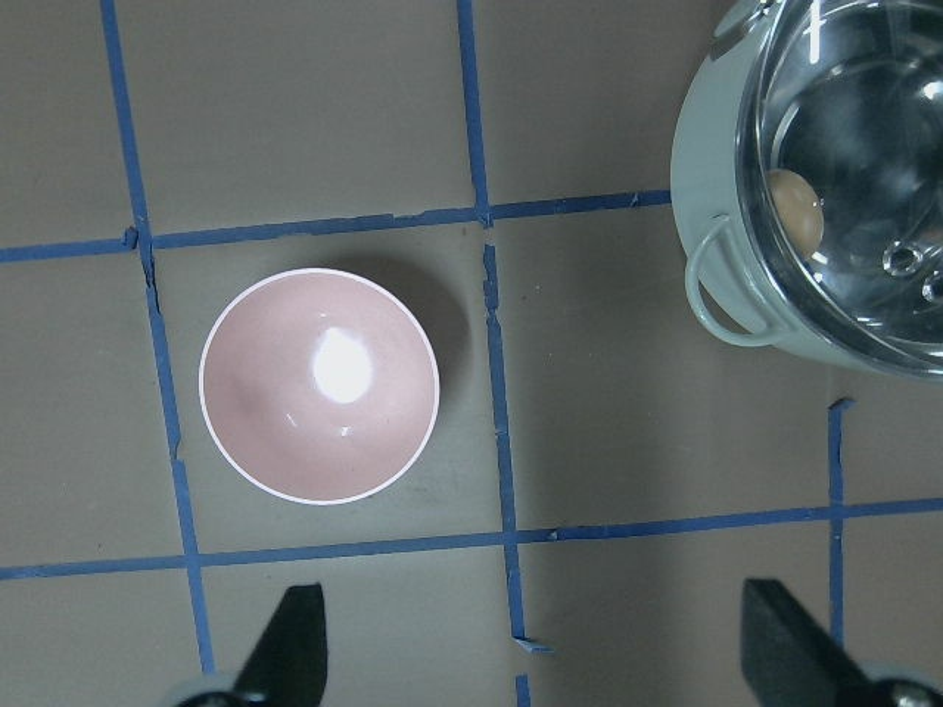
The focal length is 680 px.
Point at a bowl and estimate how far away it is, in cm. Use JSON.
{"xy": [318, 371], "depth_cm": 48.4}
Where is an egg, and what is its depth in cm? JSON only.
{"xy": [797, 202], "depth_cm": 38.7}
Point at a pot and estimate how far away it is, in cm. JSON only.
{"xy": [806, 155], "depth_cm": 43.0}
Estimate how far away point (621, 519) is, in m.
0.504
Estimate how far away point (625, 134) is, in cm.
46.2
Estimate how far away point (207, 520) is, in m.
0.510
